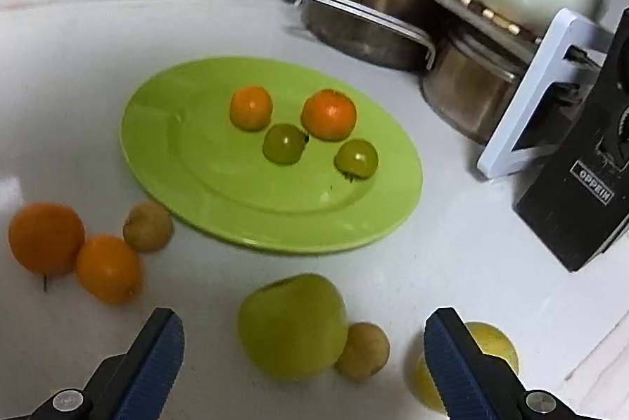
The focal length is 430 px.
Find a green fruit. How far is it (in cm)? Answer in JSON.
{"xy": [291, 323], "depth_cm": 17.2}
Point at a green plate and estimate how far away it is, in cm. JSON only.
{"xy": [210, 170], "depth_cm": 28.2}
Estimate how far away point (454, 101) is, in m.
0.415
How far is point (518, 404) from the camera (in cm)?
7.1
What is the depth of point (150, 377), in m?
0.087
